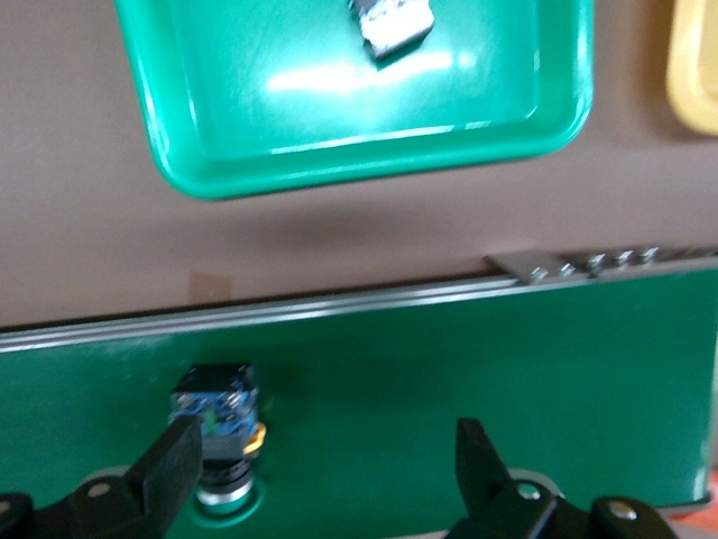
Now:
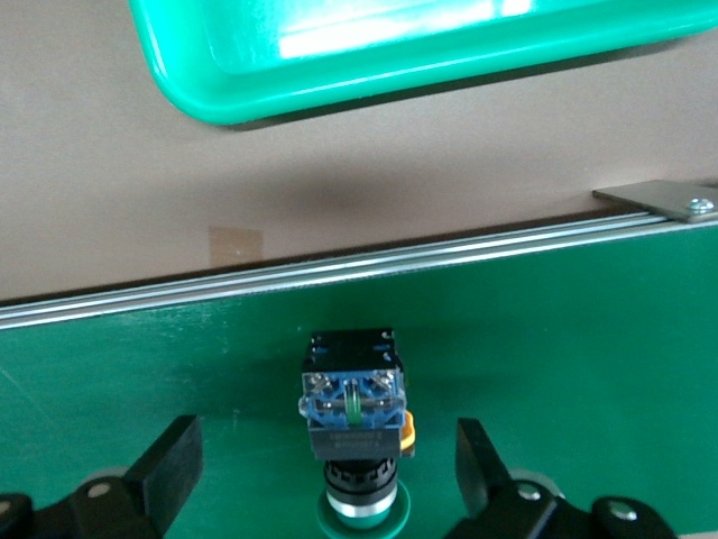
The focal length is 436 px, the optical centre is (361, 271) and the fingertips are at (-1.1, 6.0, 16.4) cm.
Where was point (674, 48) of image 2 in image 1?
[535, 160]
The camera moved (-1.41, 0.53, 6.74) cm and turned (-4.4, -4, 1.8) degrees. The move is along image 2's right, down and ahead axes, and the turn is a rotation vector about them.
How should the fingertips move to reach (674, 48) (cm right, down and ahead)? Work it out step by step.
In image 1: (535, 160)
Lens distortion: small
With the camera's turn undone = (535, 160) rotated by (4.4, 4, -1.8) degrees = (572, 113)
Parallax in x = 572 - 674 = -102 px
Pixels from centre = 572 - 361 = 211 px
Depth = (focal length * move right - pixels from centre * move ahead) / parallax = (436 * (-1.41) - 211 * 6.74) / (-102) = (-614.76 - 1422.14) / (-102) = -2036.9 / (-102) = 20.0 cm
Right of the camera ≈ 14.5 cm
Down from the camera ≈ -10.3 cm
From the fingertips = (right, down, depth) - fingertips = (14.5, -10.3, 20.0) - (-1.1, 6.0, 16.4) = (15.6, -16.3, 3.6) cm
Between the fingers? no
